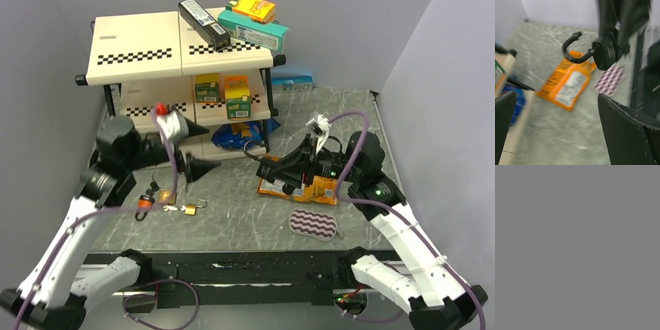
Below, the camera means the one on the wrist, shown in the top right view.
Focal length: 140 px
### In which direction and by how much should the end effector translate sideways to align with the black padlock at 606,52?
Right by 0.072 m

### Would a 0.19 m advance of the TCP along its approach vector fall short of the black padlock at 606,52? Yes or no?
No

